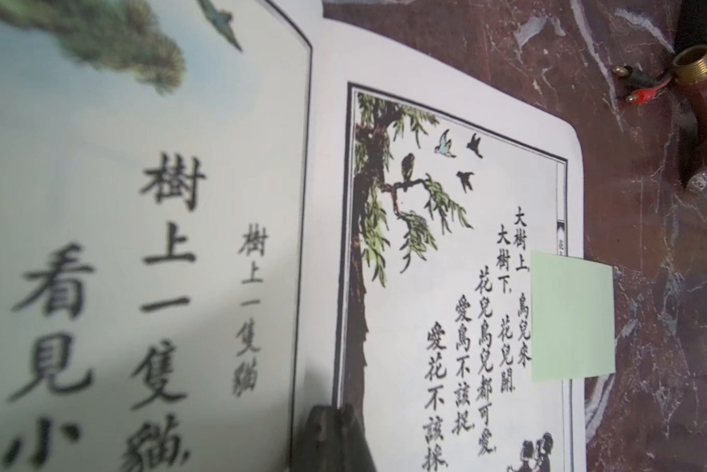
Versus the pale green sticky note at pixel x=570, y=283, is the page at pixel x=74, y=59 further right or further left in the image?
Left.
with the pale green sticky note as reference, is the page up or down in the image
Up.
